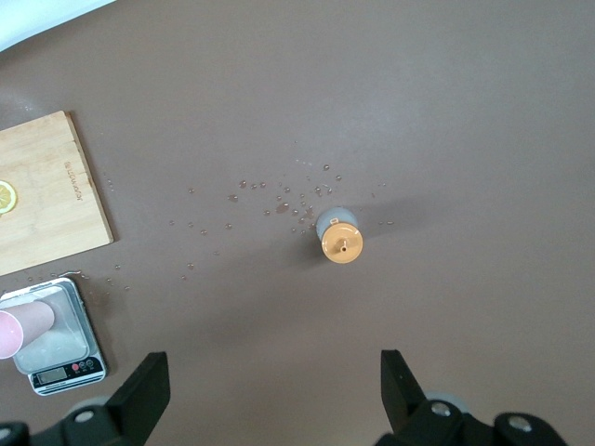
1. Work out how far the surface at (291, 276) is from the camera's viewpoint.
approximately 0.637 meters
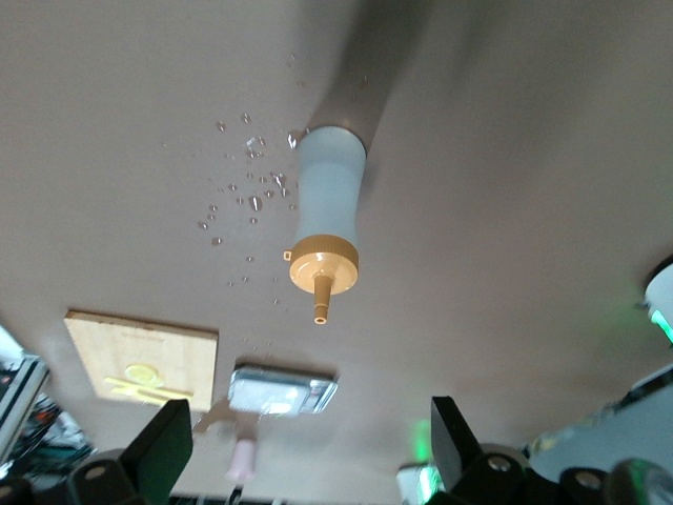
2. Work out how far the surface at (315, 385) is from the camera's viewpoint.
approximately 0.787 meters
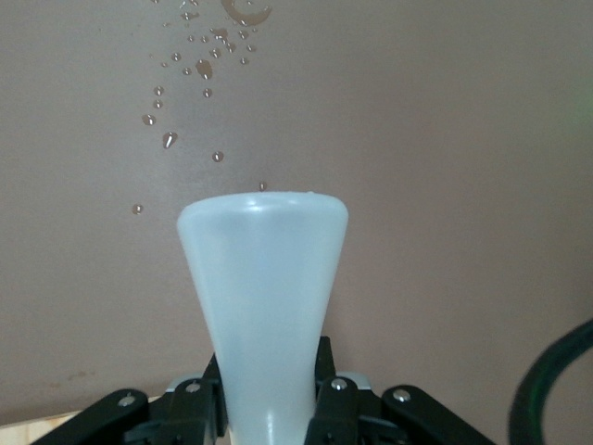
3. Work out how far the surface at (93, 409) is from the camera's viewpoint.
approximately 0.105 meters
